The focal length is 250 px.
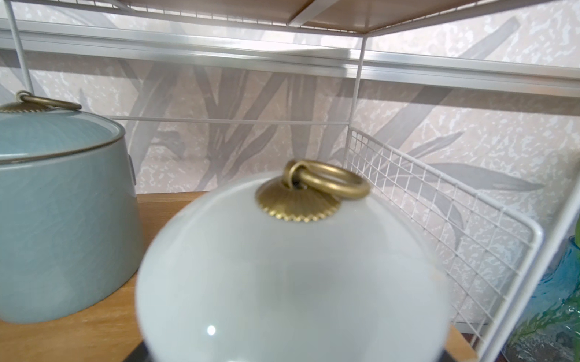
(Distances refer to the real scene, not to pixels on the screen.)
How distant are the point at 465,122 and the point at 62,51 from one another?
1.752 ft

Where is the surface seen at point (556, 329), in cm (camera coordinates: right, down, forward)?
(37.6, 19.5, 35.8)

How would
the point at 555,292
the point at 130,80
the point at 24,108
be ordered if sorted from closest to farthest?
the point at 24,108 → the point at 130,80 → the point at 555,292

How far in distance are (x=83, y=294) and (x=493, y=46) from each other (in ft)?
1.522

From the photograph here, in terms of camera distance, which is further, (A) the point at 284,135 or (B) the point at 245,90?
(A) the point at 284,135

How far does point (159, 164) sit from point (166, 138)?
0.137 ft

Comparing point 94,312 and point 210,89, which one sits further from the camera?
point 210,89

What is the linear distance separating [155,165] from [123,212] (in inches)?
10.21

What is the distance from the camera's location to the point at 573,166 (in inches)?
14.49

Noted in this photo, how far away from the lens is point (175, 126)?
1.162 ft

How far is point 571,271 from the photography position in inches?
13.48

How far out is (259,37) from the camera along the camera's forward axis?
311 mm

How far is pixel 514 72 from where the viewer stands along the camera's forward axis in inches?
11.11

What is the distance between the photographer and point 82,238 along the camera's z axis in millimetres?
125

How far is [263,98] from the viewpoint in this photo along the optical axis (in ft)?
1.113

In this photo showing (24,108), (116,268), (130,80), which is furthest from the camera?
(130,80)

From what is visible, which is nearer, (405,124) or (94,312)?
(94,312)

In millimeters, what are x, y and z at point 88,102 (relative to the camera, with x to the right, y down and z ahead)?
(-284, -104, 341)

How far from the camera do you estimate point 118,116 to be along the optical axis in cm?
34.8

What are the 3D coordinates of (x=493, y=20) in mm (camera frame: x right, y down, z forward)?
(248, -184, 302)

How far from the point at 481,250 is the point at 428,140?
21.4 centimetres

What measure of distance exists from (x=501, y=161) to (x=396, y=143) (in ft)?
0.526

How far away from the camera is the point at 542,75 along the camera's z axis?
0.927ft
